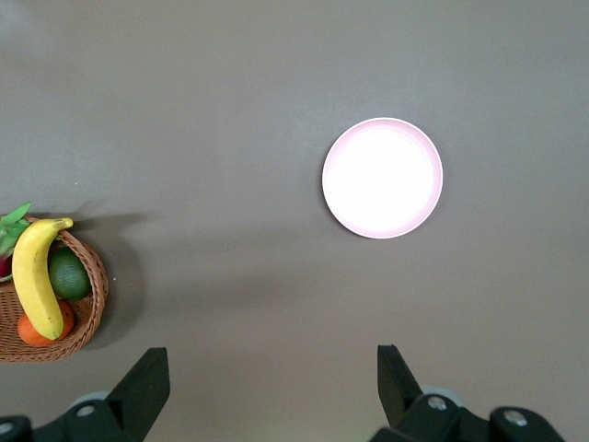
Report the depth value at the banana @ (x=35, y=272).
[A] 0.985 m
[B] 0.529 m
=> B
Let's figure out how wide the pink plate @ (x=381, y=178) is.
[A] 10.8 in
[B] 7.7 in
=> B
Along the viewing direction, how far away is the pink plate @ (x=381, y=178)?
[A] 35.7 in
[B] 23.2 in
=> B
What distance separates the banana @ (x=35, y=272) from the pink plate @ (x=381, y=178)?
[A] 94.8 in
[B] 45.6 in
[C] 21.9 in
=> C
